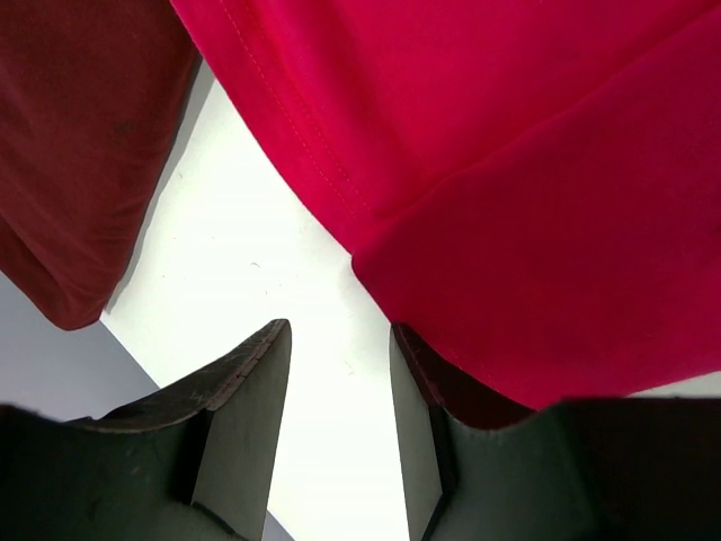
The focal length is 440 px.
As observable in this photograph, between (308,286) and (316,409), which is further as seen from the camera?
(316,409)

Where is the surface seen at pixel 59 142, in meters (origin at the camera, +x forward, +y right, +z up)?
(0.179, -0.122, 0.055)

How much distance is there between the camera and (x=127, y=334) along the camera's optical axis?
1.061 ft

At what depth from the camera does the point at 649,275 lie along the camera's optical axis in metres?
0.118

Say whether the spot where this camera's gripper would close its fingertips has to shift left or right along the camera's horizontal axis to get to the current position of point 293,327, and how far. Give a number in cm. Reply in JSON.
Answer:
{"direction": "left", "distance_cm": 2.5}

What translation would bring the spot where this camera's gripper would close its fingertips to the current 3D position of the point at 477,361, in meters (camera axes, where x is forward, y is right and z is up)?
(0.006, 0.048, -0.013)

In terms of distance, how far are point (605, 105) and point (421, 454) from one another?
9.1cm

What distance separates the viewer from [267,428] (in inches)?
4.26

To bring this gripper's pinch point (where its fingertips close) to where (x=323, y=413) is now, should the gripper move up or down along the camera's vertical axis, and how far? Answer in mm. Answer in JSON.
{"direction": "down", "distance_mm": 57}

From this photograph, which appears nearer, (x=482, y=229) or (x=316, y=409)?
(x=482, y=229)

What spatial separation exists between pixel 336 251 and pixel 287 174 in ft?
0.133

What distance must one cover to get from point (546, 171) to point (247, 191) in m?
0.119

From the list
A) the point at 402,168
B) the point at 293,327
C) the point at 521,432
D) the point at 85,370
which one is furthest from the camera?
the point at 85,370

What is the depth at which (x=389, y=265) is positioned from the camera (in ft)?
0.501

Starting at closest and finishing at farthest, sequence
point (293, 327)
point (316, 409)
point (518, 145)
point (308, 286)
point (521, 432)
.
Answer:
point (521, 432)
point (518, 145)
point (308, 286)
point (293, 327)
point (316, 409)

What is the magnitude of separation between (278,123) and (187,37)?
40 mm

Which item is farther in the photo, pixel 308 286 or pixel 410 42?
pixel 308 286

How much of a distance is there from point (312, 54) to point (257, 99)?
0.023 m

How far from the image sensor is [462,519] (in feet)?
0.205

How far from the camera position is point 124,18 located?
136mm

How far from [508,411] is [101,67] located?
165mm

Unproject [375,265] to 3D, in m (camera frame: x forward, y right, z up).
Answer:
(0.155, 0.007, 0.004)

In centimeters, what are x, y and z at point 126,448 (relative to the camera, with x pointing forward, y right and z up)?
(4.5, -2.4, -1.8)

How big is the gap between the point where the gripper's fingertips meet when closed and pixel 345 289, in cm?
3.7

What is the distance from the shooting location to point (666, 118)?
0.100 meters

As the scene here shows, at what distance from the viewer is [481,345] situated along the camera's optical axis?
15.2 cm

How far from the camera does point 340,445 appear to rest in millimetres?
248
